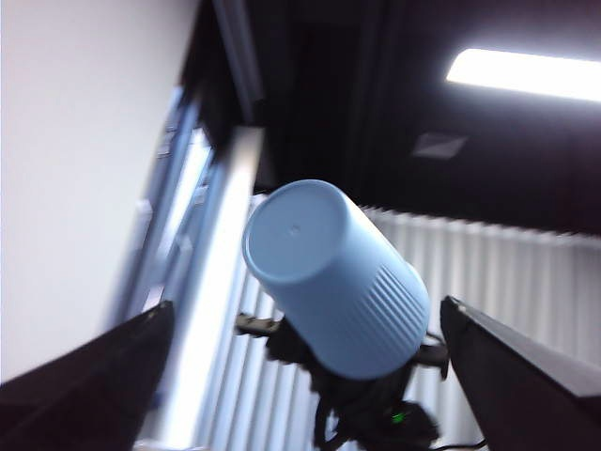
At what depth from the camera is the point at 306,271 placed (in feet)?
0.563

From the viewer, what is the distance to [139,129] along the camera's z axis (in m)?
1.434

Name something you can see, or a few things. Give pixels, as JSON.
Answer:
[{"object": "ceiling light", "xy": [526, 74]}]

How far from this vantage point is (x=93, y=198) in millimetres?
1228

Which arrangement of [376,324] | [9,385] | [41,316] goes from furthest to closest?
[41,316]
[376,324]
[9,385]

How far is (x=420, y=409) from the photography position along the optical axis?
293mm

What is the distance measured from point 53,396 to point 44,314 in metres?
1.210

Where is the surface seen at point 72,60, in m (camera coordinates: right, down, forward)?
(-0.570, -0.402, 1.040)

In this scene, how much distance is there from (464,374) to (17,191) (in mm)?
1054

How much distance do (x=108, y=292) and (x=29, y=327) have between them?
0.369m

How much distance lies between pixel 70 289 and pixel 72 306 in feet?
0.197

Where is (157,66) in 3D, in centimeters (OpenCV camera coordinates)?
(-52.8, -56.3, 150.8)

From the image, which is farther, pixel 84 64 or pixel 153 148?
pixel 153 148

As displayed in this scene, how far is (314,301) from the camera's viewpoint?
17.7 centimetres

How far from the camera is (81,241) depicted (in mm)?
1205

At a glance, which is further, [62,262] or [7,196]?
[62,262]

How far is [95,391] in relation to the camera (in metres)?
0.090

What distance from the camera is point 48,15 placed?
0.931 meters
